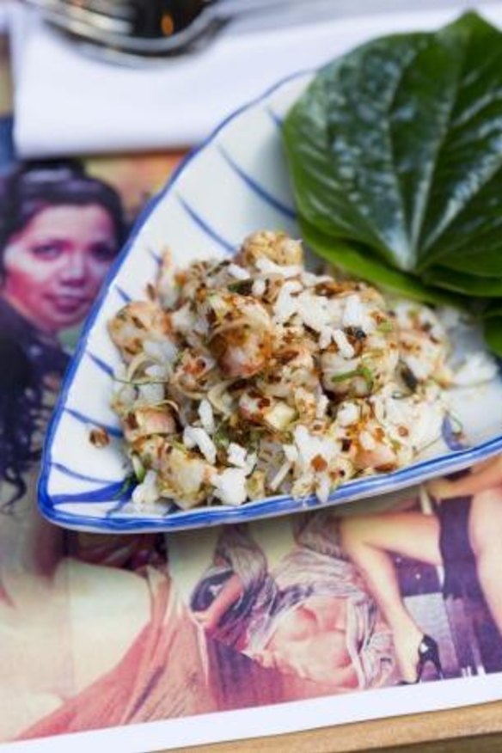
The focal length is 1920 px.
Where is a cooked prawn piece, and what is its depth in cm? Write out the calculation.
Pixel: (240, 334)
Edges: (230, 293), (248, 376)
Span in the image = √((248 - 230)² + (376 - 293)²) = 85 px
Physical span ≈ 2.5 cm
Distance from the camera = focal length × physical span / span in the image = 1920 × 2.5 / 85 = 56.5 cm
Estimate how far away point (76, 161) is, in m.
0.721
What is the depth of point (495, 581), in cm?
58.4
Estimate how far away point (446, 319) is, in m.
0.635
